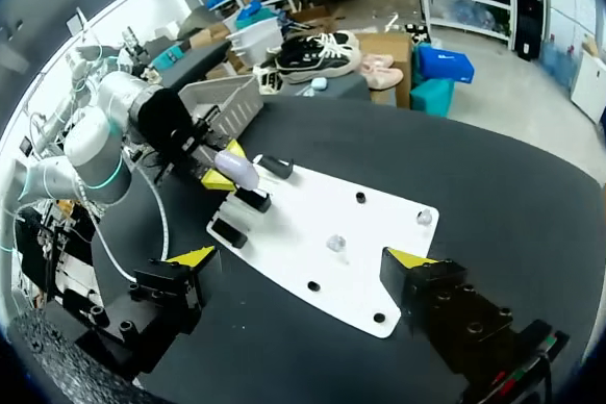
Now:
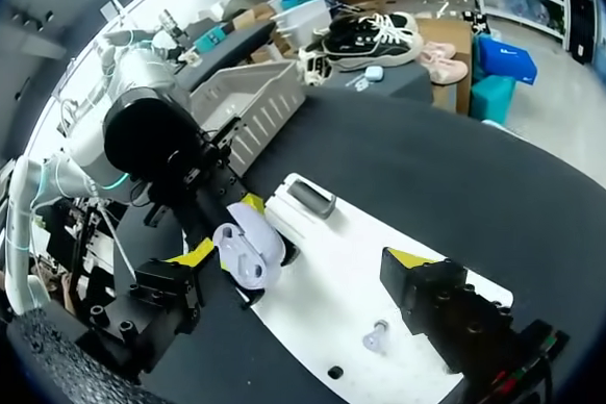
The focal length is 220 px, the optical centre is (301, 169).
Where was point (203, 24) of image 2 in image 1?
[159, 42]
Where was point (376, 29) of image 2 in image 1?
[321, 46]
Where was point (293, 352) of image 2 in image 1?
[275, 280]
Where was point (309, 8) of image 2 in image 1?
[262, 27]
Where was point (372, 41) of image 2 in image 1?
[317, 56]
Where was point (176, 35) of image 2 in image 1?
[137, 53]
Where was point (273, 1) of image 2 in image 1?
[228, 20]
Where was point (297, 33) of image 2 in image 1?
[250, 52]
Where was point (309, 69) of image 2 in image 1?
[263, 83]
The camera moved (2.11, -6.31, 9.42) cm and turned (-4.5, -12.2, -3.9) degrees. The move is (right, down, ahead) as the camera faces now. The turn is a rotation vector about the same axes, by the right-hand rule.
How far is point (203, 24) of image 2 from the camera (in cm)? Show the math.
In image 1: (159, 42)
Lens distortion: too large to triangulate
Estimated depth ≈ 342.4 cm
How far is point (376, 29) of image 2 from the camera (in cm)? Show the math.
In image 1: (321, 46)
Lens distortion: too large to triangulate
Estimated depth ≈ 51.0 cm
